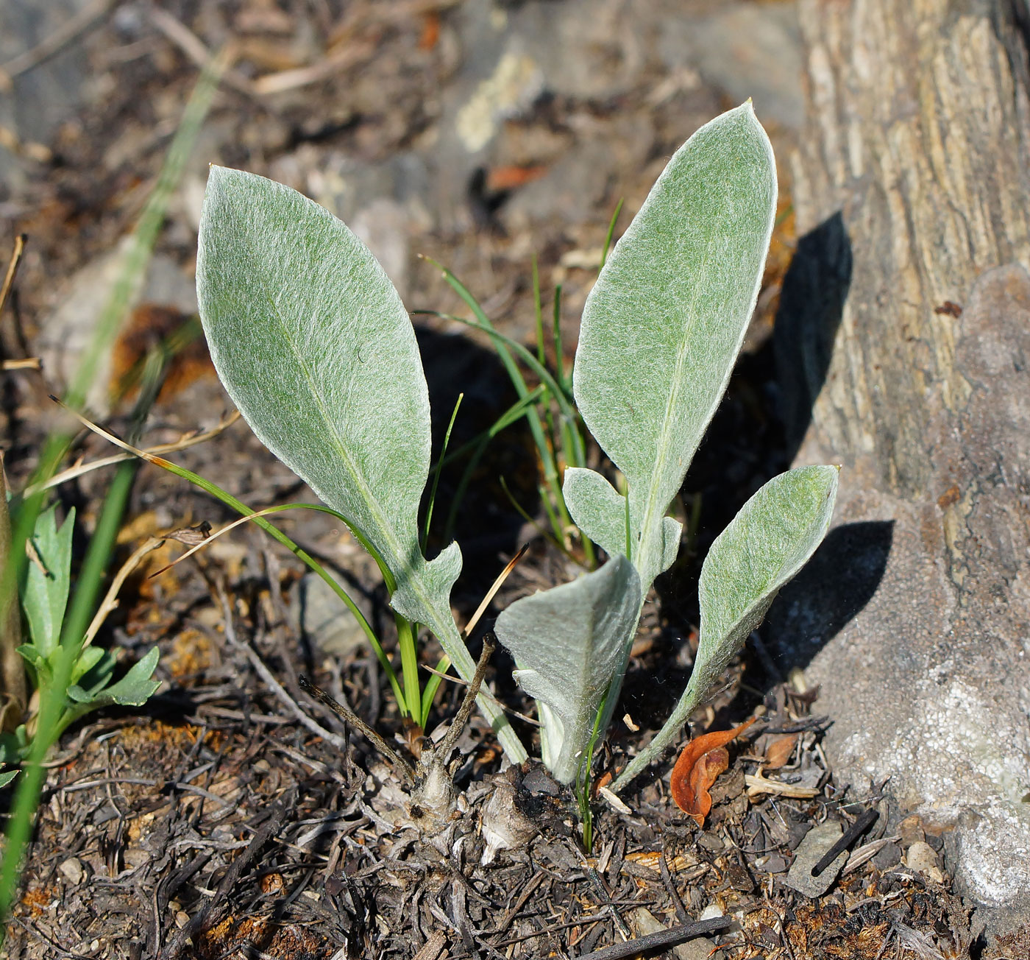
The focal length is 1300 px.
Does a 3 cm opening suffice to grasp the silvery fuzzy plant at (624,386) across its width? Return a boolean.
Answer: False
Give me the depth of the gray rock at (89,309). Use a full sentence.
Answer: From the lens, the gray rock at (89,309) is about 24.4 cm away.
